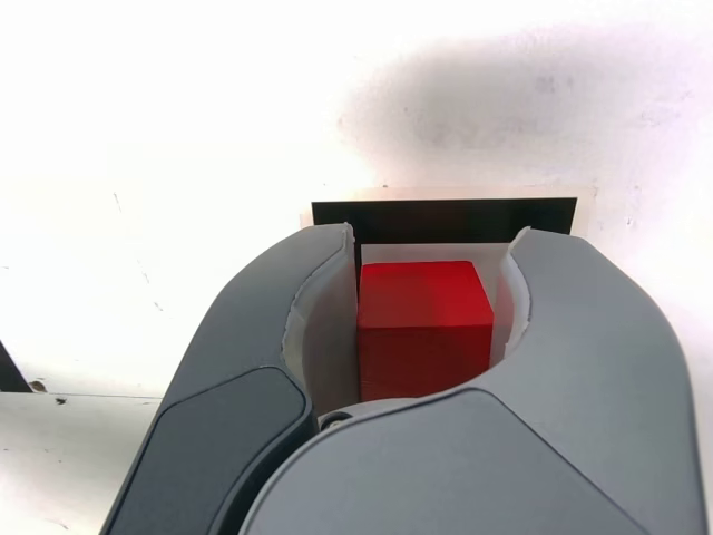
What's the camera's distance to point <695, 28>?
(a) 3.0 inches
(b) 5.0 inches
(b) 5.0 inches
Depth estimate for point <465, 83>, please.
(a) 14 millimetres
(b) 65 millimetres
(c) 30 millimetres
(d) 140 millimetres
(d) 140 millimetres
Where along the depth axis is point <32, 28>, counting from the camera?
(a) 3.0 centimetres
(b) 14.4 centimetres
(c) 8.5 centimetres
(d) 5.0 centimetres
(b) 14.4 centimetres
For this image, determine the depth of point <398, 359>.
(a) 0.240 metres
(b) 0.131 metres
(b) 0.131 metres
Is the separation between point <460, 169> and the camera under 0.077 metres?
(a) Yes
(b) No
(b) No
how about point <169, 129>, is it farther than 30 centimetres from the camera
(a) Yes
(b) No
(b) No
